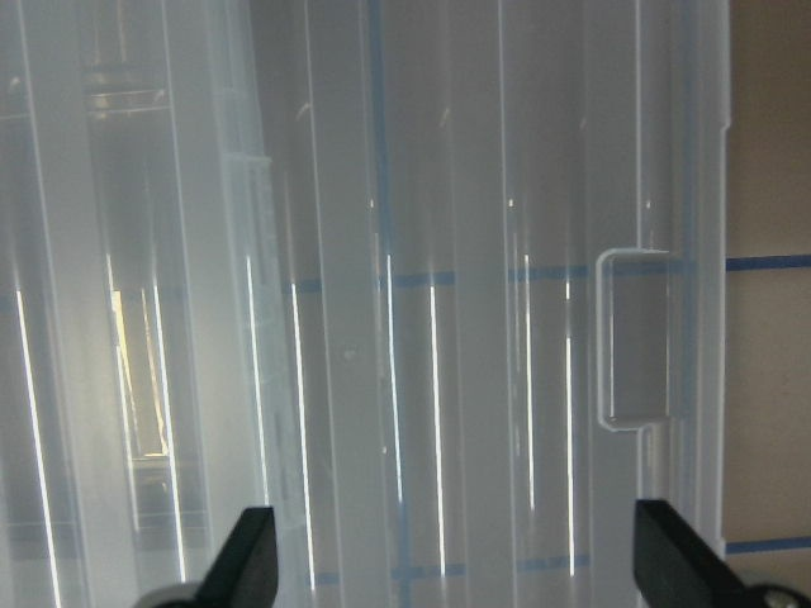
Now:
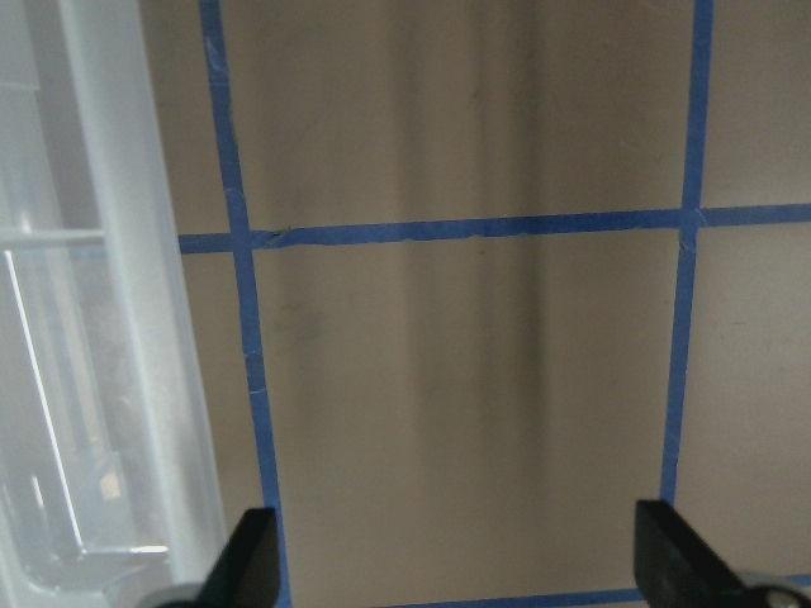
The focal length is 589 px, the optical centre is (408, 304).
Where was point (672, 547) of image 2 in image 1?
on the gripper
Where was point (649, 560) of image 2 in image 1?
on the gripper
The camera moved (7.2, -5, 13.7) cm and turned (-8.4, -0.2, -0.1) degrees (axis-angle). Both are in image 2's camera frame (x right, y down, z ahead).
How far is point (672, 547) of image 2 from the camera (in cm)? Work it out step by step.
In image 1: it moves with the camera, so can't triangulate
Depth ≈ 12.3 cm
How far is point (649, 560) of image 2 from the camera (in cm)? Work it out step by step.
In image 1: it moves with the camera, so can't triangulate
Depth ≈ 13.6 cm
